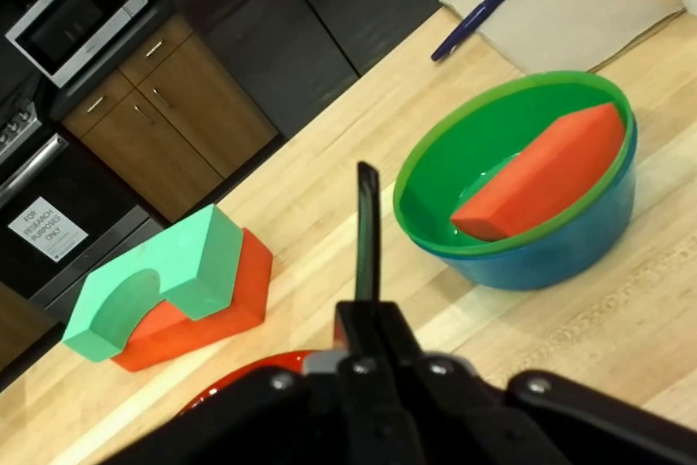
1. For the green arch block at (192, 258) and the green-and-blue bowl at (557, 252), whose distance to the camera is larger?
the green arch block
2. Along its longest axis, how long is the orange block at (546, 176)?
about 8.2 cm
